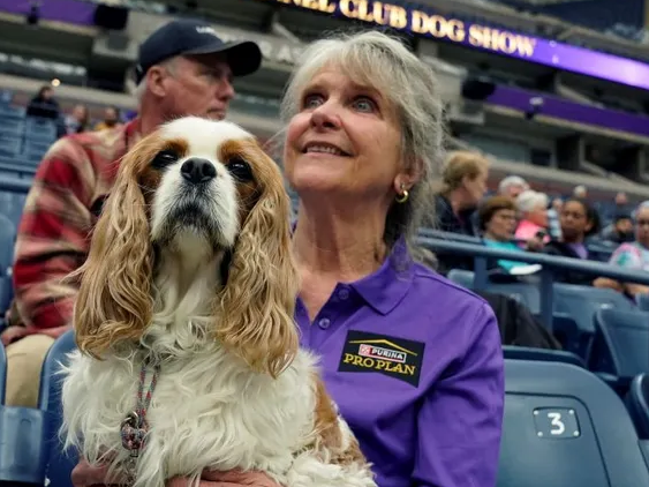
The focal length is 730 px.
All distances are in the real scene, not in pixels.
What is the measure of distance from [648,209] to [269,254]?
5.08 meters

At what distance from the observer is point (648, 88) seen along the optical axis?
84.1 ft

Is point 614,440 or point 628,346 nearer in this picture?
point 614,440

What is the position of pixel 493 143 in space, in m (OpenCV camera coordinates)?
(5.35, -3.17, 24.03)

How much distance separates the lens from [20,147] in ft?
32.6

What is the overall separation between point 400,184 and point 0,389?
3.36 feet

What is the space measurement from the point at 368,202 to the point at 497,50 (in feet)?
76.5

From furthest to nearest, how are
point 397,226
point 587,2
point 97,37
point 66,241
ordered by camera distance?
point 587,2, point 97,37, point 66,241, point 397,226

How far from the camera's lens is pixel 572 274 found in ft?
14.2

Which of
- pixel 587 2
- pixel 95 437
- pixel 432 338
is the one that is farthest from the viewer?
pixel 587 2

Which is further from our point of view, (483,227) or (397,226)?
(483,227)

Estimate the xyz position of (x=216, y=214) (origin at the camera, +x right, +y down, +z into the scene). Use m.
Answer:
(-0.18, -0.05, 1.23)

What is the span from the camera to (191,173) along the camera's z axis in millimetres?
1253

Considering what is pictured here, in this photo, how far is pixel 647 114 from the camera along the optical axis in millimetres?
26930

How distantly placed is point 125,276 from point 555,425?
1345 millimetres

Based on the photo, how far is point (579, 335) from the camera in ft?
15.2

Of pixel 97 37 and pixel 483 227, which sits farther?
pixel 97 37

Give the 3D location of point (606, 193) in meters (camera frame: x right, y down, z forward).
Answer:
(8.32, -1.47, 22.65)

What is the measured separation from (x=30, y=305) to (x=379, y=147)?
1.20m

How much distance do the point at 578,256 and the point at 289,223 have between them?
4377 millimetres

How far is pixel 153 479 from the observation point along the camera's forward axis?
1150 mm

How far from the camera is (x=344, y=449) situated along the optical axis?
1277 millimetres

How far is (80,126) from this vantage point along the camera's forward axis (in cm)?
916
